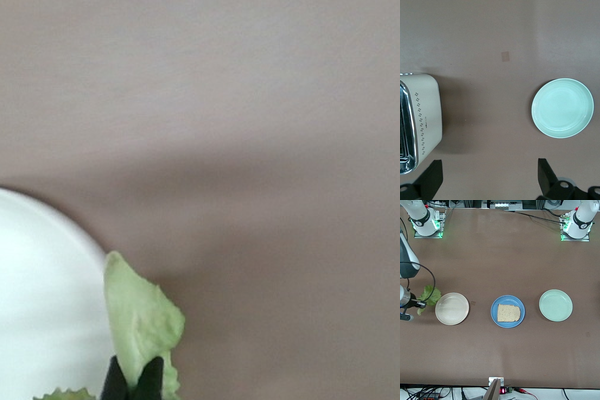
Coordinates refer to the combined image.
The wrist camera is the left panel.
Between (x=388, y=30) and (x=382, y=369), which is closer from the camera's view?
(x=388, y=30)

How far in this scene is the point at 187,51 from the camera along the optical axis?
0.274 meters

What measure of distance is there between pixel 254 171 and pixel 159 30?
10.1 cm

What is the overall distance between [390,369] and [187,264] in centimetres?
15.4

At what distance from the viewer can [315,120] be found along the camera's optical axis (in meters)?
0.282

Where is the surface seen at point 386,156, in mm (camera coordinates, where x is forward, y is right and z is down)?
(286, 112, -26)

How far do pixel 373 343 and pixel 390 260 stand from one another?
0.057 metres

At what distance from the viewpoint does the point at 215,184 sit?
0.286 meters

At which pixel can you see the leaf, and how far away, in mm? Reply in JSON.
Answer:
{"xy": [143, 324], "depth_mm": 153}

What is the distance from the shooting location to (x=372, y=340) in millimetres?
305

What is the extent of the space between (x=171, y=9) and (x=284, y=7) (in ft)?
0.213

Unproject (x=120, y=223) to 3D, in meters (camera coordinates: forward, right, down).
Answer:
(0.289, -0.051, 0.015)

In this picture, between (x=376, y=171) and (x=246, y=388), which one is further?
(x=246, y=388)

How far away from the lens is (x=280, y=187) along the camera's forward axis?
11.32 inches

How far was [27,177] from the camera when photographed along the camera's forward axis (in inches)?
11.13

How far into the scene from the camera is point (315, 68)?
0.908 ft

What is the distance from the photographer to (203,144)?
0.282 metres

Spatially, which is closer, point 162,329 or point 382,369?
point 162,329
